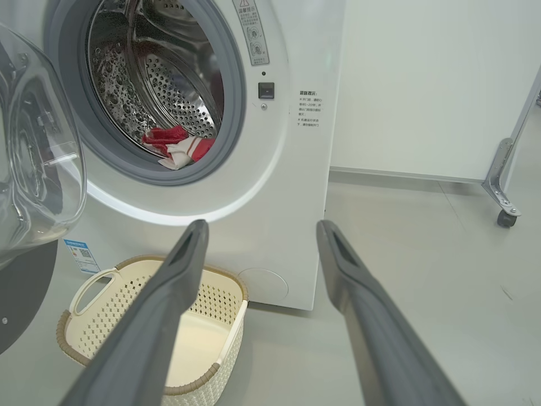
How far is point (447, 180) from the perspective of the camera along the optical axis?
99.3 cm

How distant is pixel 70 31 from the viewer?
37.5 centimetres

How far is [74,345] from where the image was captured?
1.309 ft

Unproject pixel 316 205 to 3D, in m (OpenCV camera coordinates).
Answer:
(0.069, 0.004, 0.420)

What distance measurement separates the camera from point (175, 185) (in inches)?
18.44

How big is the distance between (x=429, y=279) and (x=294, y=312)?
1.136ft

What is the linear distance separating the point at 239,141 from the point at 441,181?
97.9 centimetres

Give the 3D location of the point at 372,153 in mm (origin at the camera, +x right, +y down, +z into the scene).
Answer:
(353, -172, 988)

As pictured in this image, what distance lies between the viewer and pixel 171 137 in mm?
504

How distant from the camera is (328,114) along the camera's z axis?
13.57 inches

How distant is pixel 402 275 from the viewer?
0.693 metres

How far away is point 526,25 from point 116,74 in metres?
1.021

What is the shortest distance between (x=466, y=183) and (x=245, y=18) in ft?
3.561

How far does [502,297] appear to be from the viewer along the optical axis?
640 mm

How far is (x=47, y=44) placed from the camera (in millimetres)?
361

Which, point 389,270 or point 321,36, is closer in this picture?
point 321,36

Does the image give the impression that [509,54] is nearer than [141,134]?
No

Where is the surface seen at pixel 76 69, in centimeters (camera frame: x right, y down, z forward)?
(-31.3, -21.6, 41.5)

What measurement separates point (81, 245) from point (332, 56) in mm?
607

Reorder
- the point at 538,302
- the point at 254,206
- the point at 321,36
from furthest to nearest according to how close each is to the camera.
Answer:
the point at 538,302 → the point at 254,206 → the point at 321,36

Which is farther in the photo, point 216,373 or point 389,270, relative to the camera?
point 389,270

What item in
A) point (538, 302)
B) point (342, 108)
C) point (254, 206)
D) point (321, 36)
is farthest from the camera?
point (342, 108)

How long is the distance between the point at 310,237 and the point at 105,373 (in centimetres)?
42.2
